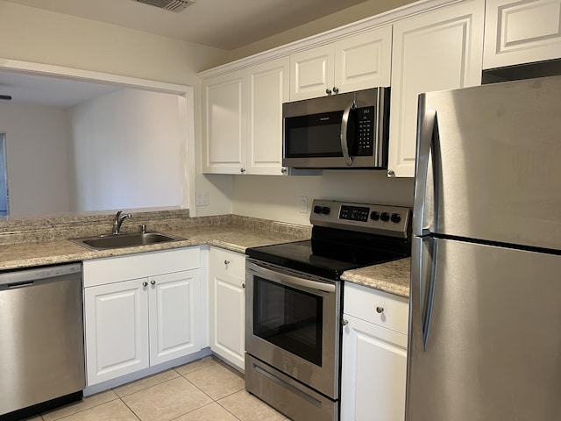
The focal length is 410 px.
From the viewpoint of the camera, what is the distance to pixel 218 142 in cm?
319

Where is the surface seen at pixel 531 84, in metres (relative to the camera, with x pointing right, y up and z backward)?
(0.68, 0.34, -1.11)

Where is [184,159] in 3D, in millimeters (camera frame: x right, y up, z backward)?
(-792, 423, -3365)

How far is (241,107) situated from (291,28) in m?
0.67

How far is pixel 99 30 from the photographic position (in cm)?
283

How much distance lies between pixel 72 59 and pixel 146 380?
7.22 feet

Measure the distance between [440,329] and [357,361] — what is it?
63 cm

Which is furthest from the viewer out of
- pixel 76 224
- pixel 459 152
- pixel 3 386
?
pixel 76 224

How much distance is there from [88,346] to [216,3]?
2202 millimetres

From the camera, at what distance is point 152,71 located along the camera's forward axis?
311 cm

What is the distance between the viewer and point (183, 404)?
2.42 metres

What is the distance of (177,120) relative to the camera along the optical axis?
13.7 feet

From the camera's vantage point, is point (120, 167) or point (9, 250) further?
point (120, 167)

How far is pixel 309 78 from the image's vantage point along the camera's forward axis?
2.40m

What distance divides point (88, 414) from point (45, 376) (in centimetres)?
33

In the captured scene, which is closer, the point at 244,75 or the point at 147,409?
the point at 147,409

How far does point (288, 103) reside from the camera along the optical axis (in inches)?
100

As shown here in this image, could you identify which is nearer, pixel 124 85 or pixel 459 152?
pixel 459 152

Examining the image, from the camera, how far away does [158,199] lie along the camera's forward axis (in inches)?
182

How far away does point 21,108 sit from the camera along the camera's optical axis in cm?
714

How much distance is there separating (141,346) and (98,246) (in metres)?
0.76

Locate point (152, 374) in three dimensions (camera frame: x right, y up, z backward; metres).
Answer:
(-0.87, -1.11, -2.78)

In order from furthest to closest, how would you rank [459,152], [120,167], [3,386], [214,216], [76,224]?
[120,167] > [214,216] > [76,224] > [3,386] > [459,152]
